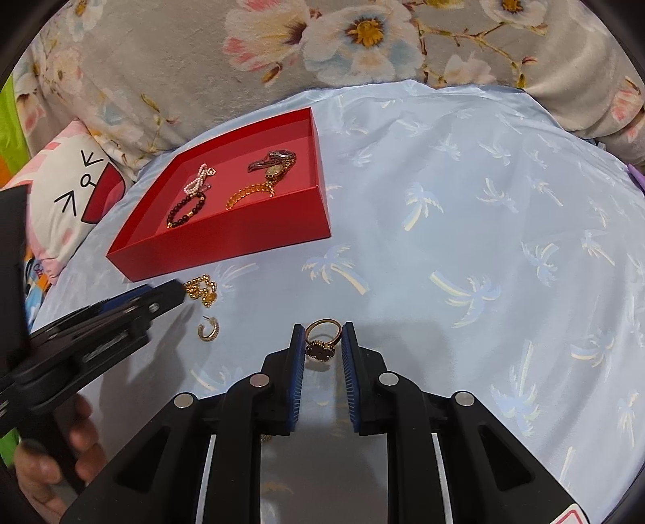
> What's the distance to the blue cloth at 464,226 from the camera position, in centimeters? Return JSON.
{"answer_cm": 17.9}
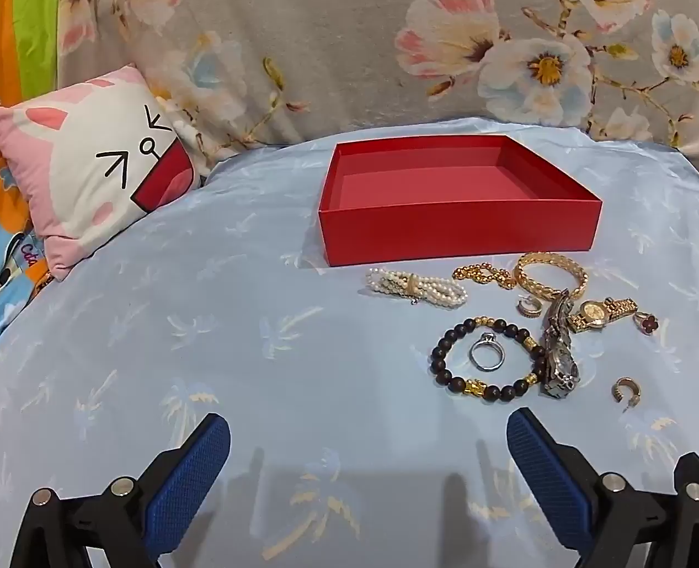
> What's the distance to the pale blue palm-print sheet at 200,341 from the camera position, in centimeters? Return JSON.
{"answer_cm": 22.0}
